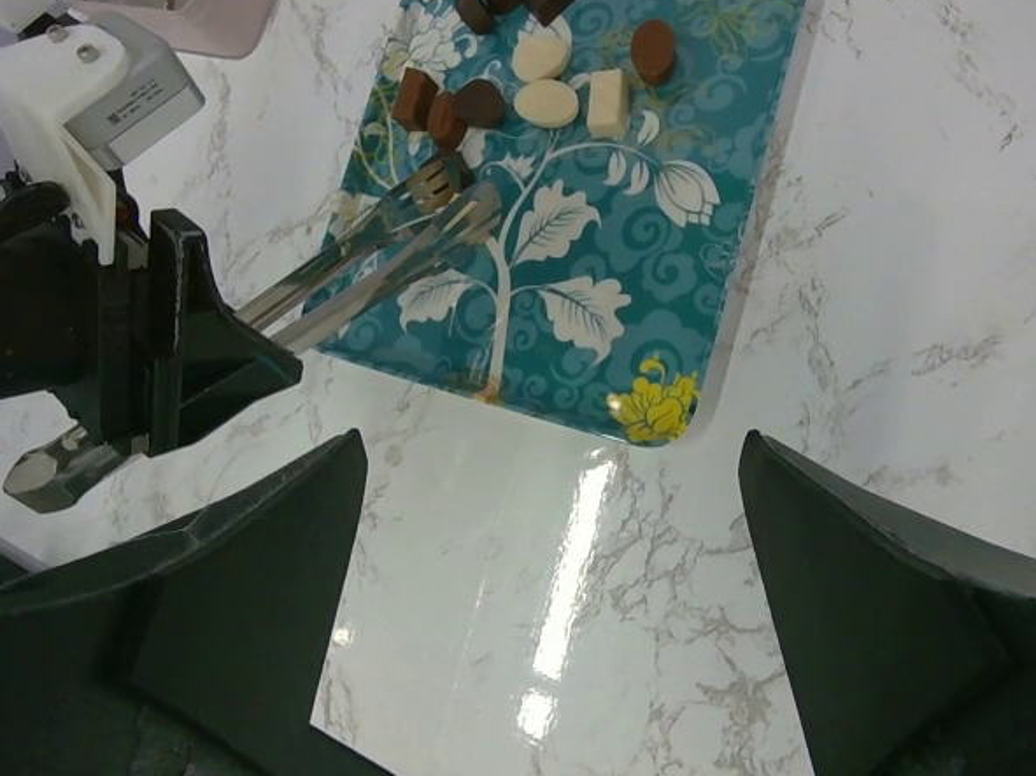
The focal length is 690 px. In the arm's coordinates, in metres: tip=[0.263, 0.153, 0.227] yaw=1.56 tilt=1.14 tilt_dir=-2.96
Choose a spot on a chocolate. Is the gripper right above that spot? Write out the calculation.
Chocolate: pixel (547, 102)
Spot straight below the gripper: (718, 488)
Error right in the image ~ -0.079 m
Error up in the image ~ 0.221 m
Image right, in the arm's axes = (cos(yaw), sin(yaw)) = (cos(1.56), sin(1.56)) = (0.011, 1.000)
Image up, in the arm's axes = (-sin(yaw), cos(yaw)) = (-1.000, 0.011)
Move = error right * image right + error up * image up = -0.079 * (0.011, 1.000) + 0.221 * (-1.000, 0.011) = (-0.222, -0.077) m
Goal = tip + move = (0.263, 0.153) + (-0.222, -0.077) = (0.041, 0.076) m
Length of the move = sqrt((-0.222)**2 + (-0.077)**2) = 0.235 m
Lined up (within 0.02 m)? 0.235 >= 0.02, so no
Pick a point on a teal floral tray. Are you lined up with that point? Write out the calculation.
Teal floral tray: pixel (702, 198)
Spot straight below the gripper: (718, 488)
Error right in the image ~ 0.002 m
Error up in the image ~ 0.153 m
Image right, in the arm's axes = (cos(yaw), sin(yaw)) = (cos(1.56), sin(1.56)) = (0.011, 1.000)
Image up, in the arm's axes = (-sin(yaw), cos(yaw)) = (-1.000, 0.011)
Move = error right * image right + error up * image up = 0.002 * (0.011, 1.000) + 0.153 * (-1.000, 0.011) = (-0.153, 0.004) m
Goal = tip + move = (0.263, 0.153) + (-0.153, 0.004) = (0.110, 0.157) m
Length of the move = sqrt((-0.153)**2 + 0.004**2) = 0.153 m
Lined up (within 0.02 m)? 0.153 >= 0.02, so no
